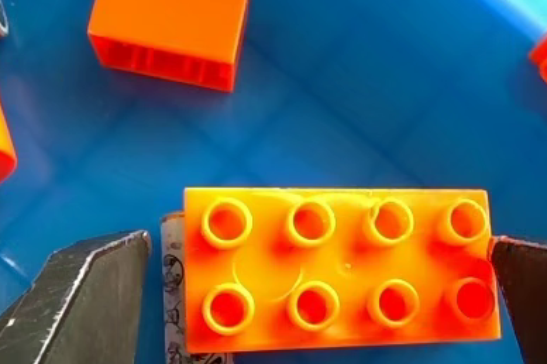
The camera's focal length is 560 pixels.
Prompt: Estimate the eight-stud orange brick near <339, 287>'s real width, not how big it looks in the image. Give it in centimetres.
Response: 2.9 cm

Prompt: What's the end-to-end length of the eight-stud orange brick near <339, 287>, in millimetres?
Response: 59 mm

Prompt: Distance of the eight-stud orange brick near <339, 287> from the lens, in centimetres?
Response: 10.2 cm

